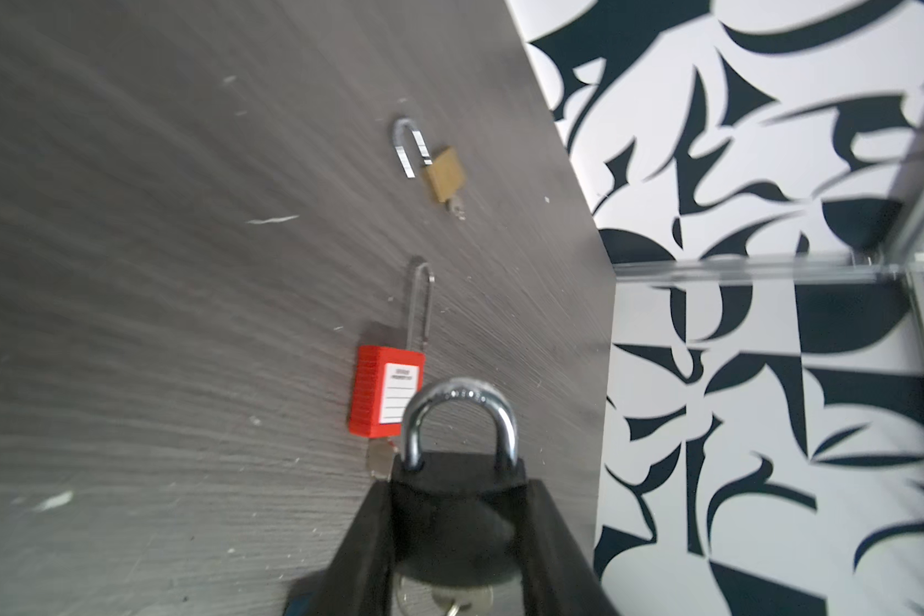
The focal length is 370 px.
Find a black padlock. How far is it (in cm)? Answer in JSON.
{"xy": [457, 492], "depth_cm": 8.1}
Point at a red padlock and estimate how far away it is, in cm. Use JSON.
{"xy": [391, 368], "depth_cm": 20.7}
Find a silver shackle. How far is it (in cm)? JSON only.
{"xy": [464, 389], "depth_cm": 8.0}
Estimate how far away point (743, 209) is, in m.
0.618
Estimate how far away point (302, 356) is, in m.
0.185
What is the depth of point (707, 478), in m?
0.627
